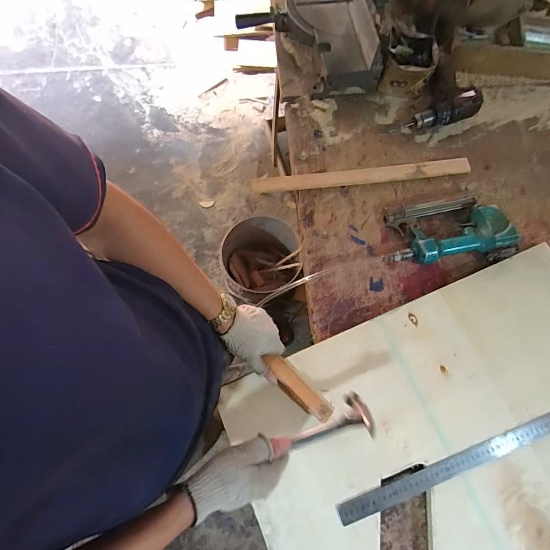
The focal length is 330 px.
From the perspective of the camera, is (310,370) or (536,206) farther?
(536,206)

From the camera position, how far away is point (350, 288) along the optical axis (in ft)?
2.13

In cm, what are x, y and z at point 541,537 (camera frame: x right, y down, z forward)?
(41.5, 41.0, 51.3)

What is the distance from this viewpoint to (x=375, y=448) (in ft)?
1.81

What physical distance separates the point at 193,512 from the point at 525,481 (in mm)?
529

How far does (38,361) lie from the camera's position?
20.7cm

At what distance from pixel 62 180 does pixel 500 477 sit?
733 mm

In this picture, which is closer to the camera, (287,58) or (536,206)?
(536,206)

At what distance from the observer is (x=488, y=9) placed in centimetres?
70.6

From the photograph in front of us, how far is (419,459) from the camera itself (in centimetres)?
54.5

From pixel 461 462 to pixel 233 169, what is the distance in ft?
4.41

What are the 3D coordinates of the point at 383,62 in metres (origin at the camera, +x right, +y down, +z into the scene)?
(0.236, -0.460, 0.713)

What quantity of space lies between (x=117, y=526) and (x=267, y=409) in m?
0.26

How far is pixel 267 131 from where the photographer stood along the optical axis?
149.7 centimetres

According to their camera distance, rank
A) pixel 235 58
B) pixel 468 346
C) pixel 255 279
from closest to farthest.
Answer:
pixel 468 346 → pixel 255 279 → pixel 235 58

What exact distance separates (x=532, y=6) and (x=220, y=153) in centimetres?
113.0

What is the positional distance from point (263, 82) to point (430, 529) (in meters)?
1.71

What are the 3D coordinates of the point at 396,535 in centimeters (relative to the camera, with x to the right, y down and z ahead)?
(19.7, 42.5, 53.7)

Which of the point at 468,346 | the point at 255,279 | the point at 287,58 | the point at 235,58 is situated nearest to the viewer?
the point at 468,346

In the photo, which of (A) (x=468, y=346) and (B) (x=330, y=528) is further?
(A) (x=468, y=346)

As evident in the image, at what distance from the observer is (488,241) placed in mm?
624

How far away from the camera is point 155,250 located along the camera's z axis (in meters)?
0.44

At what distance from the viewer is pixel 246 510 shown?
117.7 cm
